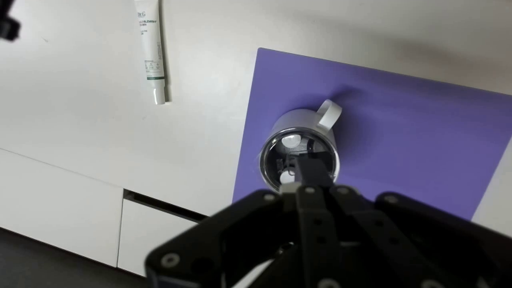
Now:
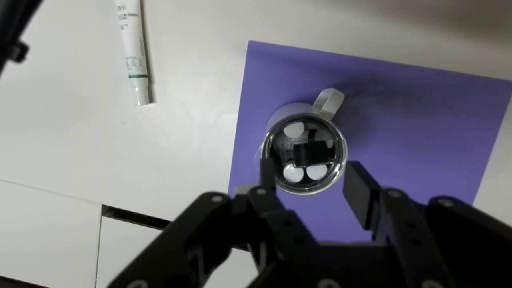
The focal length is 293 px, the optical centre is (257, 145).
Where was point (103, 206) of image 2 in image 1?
[124, 190]
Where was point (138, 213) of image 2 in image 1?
[155, 198]
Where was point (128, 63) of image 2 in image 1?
[146, 65]
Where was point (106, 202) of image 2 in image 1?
[128, 187]
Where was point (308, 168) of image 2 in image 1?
hidden
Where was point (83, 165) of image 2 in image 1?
[107, 153]
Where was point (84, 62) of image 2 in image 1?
[109, 61]
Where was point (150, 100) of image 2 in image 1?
[166, 99]
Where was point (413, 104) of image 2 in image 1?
[417, 116]
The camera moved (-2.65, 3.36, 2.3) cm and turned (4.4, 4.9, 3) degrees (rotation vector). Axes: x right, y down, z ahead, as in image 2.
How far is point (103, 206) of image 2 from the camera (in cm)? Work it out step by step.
In image 1: (124, 190)
Lens distortion: small
Without the rotation = (124, 190) rotated by (-4.4, -4.9, -3) degrees = (93, 224)
Shift in y = 224 - 206 = 18 px
Pixels from centre = 224 - 145 = 79 px
Depth = (focal length * move down - pixels from centre * move ahead) / shift = (293 * 3.36 - 79 * 2.3) / 18 = (984.48 - 181.7) / 18 = 802.78 / 18 = 44.6 cm
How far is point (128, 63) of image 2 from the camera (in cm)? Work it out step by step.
In image 1: (146, 65)
Lens distortion: small
Without the rotation = (146, 65) rotated by (-4.4, -4.9, -3) degrees = (115, 93)
Shift in y = 93 - 63 = 30 px
Pixels from centre = 93 - 145 = -52 px
Depth = (focal length * move down - pixels from centre * move ahead) / shift = (293 * 3.36 - (-52) * 2.3) / 30 = (984.48 - (-119.6)) / 30 = 1104.08 / 30 = 36.8 cm
